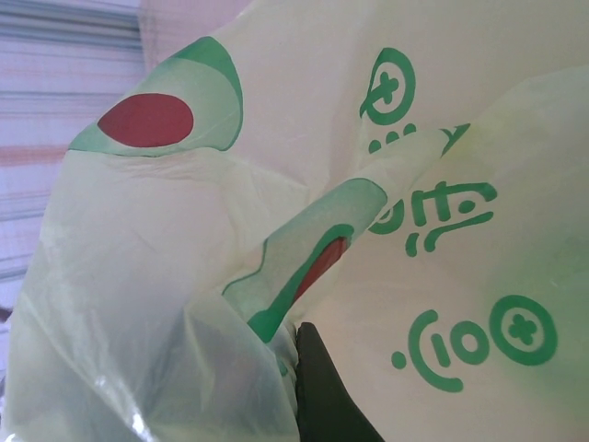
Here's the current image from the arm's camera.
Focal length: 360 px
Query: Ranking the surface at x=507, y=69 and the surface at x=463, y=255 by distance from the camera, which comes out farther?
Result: surface at x=463, y=255
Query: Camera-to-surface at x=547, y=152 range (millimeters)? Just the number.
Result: 175
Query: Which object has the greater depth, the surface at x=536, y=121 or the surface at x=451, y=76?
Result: surface at x=451, y=76
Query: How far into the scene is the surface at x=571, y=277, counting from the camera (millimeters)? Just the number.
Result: 177
